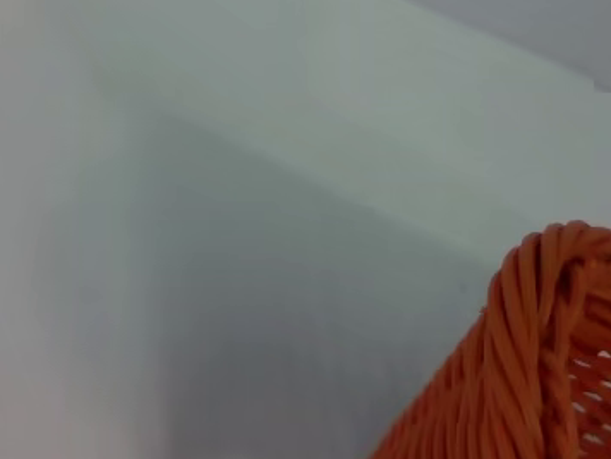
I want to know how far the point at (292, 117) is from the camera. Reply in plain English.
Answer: It's 0.389 m away.
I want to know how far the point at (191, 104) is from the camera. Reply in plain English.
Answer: It's 0.353 m away.
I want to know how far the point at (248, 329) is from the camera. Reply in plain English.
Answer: It's 0.327 m away.
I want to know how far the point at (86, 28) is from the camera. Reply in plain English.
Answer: It's 0.335 m away.
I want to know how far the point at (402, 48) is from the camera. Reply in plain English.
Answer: It's 0.464 m away.
